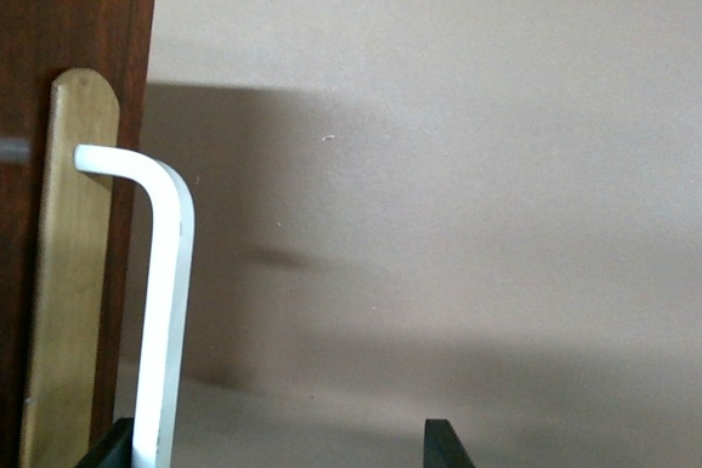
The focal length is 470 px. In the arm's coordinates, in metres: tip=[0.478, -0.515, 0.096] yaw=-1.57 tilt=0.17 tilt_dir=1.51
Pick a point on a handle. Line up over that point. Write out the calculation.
Handle: at (162, 345)
Going straight down, the gripper lands at: (331, 346)
Gap right in the image ≈ -0.025 m
Gap up in the image ≈ 0.039 m
Image right, in the arm's axes = (cos(yaw), sin(yaw)) = (cos(-1.57), sin(-1.57)) = (0.001, -1.000)
Image up, in the arm's axes = (-sin(yaw), cos(yaw)) = (1.000, 0.001)
Move = gap right * image right + gap up * image up = -0.025 * (0.001, -1.000) + 0.039 * (1.000, 0.001) = (0.039, 0.025) m
Target = tip + move = (0.478, -0.515) + (0.039, 0.025) = (0.517, -0.490) m
Distance to move = sqrt(0.039^2 + 0.025^2) = 0.046 m
Lined up to begin with (within 0.02 m)? 0.046 >= 0.02, so no
